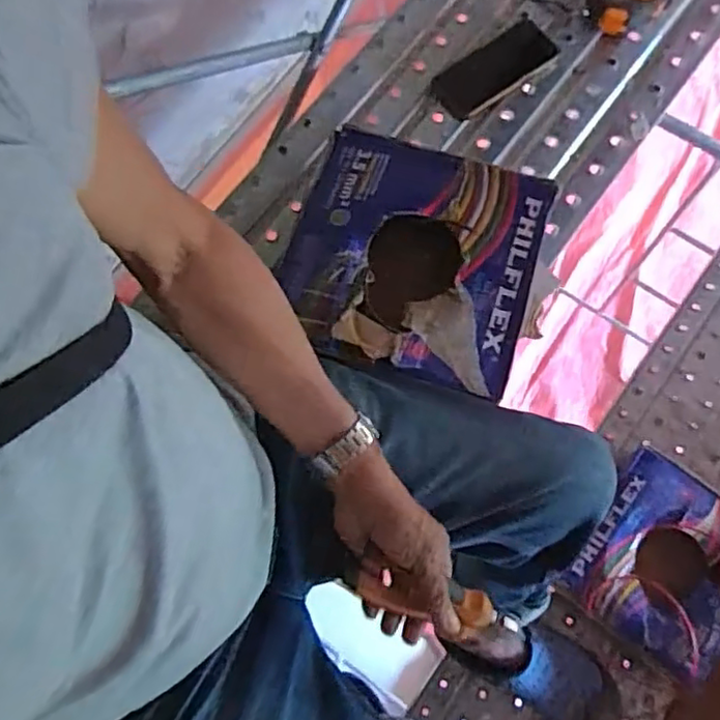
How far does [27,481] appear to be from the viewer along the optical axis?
11.54 inches

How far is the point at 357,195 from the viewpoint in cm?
74.1

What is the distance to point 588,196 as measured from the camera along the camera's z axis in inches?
32.24

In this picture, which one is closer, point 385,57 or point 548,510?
point 548,510

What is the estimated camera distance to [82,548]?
338 mm

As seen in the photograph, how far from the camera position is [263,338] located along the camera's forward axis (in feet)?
1.71

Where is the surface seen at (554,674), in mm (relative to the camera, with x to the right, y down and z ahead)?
(297, 480, 1015)

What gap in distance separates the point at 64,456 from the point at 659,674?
3.308 feet

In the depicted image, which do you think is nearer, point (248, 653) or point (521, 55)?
point (248, 653)

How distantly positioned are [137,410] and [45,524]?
0.08m

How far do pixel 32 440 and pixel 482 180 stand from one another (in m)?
0.56

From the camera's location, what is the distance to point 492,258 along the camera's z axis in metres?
0.71

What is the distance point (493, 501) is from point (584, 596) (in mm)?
488

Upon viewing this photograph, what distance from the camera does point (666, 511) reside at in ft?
3.38

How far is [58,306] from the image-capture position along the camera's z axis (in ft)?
0.95

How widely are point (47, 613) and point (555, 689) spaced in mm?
896

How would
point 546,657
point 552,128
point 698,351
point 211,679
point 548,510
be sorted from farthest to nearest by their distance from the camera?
point 698,351 → point 546,657 → point 552,128 → point 548,510 → point 211,679

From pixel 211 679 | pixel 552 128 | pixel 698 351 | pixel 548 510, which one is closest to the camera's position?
pixel 211 679

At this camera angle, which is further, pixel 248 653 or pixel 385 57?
pixel 385 57

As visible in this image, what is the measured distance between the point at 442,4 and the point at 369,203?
0.38 metres

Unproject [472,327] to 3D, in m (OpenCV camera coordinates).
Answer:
(0.117, -0.033, 0.683)

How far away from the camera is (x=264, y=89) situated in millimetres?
1238

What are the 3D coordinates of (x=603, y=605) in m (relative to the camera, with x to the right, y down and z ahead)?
(0.368, 0.370, 1.001)
